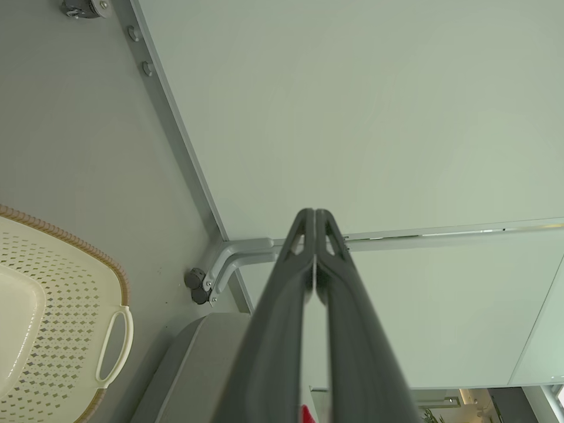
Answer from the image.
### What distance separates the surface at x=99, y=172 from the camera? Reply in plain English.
Somewhere near 24.9in.

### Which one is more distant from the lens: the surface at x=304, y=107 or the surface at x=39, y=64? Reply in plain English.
The surface at x=304, y=107 lies farther out.

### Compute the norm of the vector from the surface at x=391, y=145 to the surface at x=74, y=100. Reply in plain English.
Just about 28.8in.

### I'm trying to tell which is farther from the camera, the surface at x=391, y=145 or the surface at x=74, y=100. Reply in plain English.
The surface at x=391, y=145, by depth.

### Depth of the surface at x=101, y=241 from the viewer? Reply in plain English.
24.8in.

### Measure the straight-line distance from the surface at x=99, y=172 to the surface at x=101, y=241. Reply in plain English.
Approximately 5.8in.

